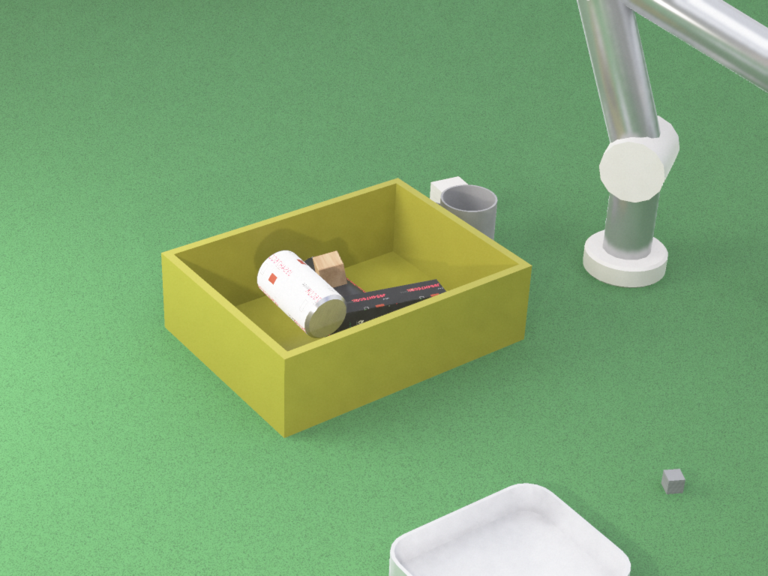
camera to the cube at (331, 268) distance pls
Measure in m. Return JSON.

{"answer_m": 2.02}

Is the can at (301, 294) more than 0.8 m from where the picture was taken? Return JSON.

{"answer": true}

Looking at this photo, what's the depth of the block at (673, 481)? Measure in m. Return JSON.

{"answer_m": 1.76}

